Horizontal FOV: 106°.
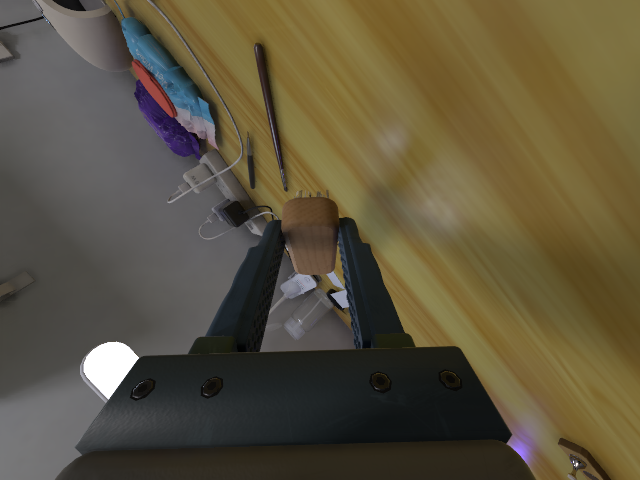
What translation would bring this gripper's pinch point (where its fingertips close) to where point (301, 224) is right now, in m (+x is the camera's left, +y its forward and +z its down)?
(0.005, -0.028, -0.002)

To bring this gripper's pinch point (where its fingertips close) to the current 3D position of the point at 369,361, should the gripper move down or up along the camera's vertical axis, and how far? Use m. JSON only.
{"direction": "down", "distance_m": 0.036}

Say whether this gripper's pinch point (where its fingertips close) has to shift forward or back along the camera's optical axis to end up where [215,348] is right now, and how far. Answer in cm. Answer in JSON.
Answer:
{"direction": "back", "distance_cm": 9.7}

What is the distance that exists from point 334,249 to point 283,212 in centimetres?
4.7

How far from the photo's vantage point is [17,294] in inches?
16.98

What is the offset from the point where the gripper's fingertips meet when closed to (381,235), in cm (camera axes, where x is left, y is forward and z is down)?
(-6.8, 8.0, 0.3)

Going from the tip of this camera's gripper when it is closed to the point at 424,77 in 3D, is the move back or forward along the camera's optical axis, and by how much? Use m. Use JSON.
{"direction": "back", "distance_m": 0.041}

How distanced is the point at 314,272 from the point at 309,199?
8.7cm

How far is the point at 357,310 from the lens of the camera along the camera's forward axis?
0.087 metres

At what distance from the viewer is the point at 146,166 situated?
21.12 inches

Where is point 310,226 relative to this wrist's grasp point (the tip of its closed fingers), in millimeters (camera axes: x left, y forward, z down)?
(0, -26, -1)

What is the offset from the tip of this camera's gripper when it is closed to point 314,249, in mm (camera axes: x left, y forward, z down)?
(-2, 3, 14)

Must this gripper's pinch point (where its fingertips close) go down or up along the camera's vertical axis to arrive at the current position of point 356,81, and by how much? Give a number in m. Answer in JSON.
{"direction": "up", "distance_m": 0.095}

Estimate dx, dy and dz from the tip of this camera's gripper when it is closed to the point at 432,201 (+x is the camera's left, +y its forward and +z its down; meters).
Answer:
(-0.086, 0.007, -0.020)

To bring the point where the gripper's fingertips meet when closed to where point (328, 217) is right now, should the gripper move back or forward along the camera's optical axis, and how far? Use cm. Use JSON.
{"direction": "back", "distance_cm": 2.7}

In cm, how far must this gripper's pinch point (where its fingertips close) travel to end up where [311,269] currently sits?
5.1

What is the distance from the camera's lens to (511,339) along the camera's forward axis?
207 millimetres

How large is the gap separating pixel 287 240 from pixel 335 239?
3.1 centimetres

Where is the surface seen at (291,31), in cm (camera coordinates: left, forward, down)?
(2.0, 16.9, -14.4)

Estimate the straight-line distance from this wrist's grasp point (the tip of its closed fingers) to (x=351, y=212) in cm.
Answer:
10.3
